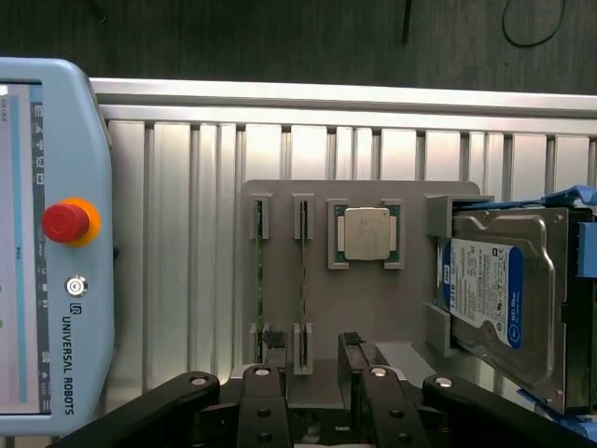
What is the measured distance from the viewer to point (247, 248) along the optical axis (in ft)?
1.051

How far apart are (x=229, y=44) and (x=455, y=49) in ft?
2.408

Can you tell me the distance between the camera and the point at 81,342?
28.5cm

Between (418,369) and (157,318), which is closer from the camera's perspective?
(418,369)

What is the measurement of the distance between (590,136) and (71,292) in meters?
0.467

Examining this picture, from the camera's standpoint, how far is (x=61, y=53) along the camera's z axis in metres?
1.132

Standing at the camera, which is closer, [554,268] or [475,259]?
[554,268]

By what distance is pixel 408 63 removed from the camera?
1185mm

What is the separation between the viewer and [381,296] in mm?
320

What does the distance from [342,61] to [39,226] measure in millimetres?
1095

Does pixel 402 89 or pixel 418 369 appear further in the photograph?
pixel 402 89

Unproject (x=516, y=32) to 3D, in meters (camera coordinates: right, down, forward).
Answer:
(0.727, -0.652, 1.207)

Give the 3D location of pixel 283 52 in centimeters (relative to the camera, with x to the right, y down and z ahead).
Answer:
(-4.7, -55.9, 116.4)

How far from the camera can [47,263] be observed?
28.2 cm

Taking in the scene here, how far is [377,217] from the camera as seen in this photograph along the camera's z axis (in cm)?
30.4

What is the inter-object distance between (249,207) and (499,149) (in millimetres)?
230

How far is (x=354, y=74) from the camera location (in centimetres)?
117.5
